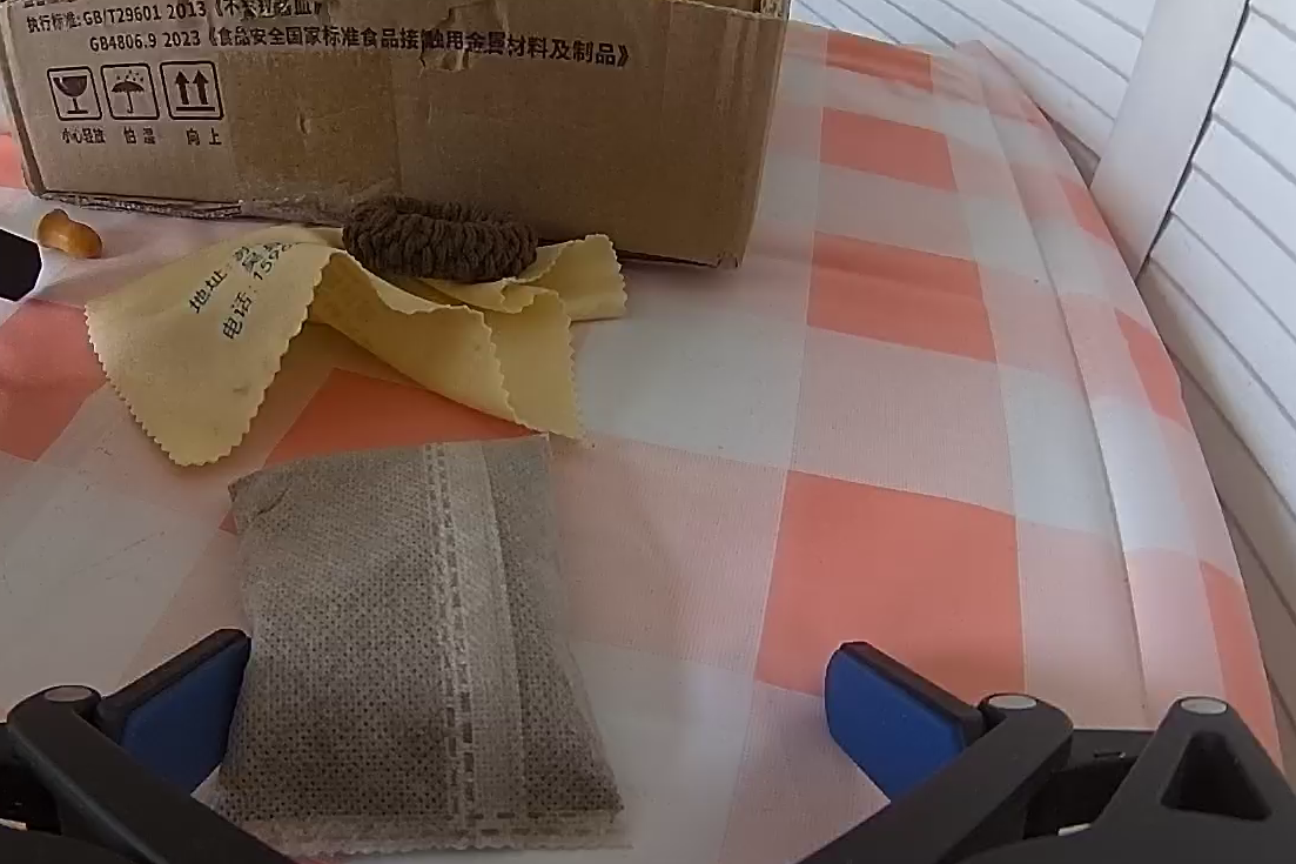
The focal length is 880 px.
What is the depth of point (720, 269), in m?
0.246
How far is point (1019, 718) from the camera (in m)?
0.082
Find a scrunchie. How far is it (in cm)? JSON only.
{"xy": [442, 240], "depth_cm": 20.5}
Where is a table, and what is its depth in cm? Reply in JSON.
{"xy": [929, 461], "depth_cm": 19.3}
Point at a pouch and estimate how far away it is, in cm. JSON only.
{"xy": [418, 649], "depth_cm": 13.6}
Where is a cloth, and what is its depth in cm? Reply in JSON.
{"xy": [389, 332], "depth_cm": 19.7}
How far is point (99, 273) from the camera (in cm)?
24.0
